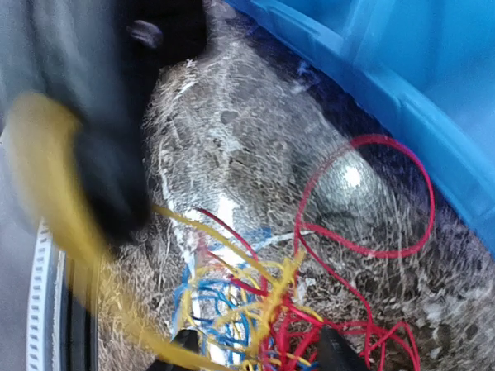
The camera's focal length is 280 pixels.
Operator: Tell me the distance from the viewpoint to the smooth-walled blue plastic bin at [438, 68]. Report lengths in centimetres.
Robot: 16 centimetres
Operator: Tell me whether the smooth-walled blue plastic bin is left or right of the end effector.
Robot: right
Operator: Homework: in the wrist camera image, how far above or below the gripper axis is the smooth-walled blue plastic bin, in centimetres?
Robot: up: 10 centimetres
